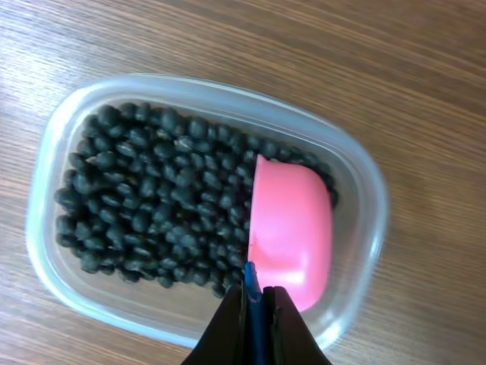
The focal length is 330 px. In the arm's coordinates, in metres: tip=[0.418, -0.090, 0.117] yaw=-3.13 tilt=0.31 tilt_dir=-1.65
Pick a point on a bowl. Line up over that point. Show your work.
Bowl: at (269, 118)
Where the gripper would land: (253, 211)
Offset right in the picture ≈ 0.006 m
Offset up in the picture ≈ 0.057 m
Picture right, in the arm's axes = (cos(yaw), sin(yaw)) = (cos(-3.13), sin(-3.13)) = (-1.000, -0.012)
Picture up, in the arm's axes = (-sin(yaw), cos(yaw)) = (0.012, -1.000)
Move = offset right · picture right + offset up · picture up = 0.006 · (-1.000, -0.012) + 0.057 · (0.012, -1.000) = (-0.005, -0.057) m
Target = tip + move = (0.418, -0.090) + (-0.005, -0.057) = (0.413, -0.147) m
Distance to move = √((-0.005)² + (-0.057)²) = 0.057 m
Already lined up (within 0.02 m)? 0.057 ≥ 0.02, so no
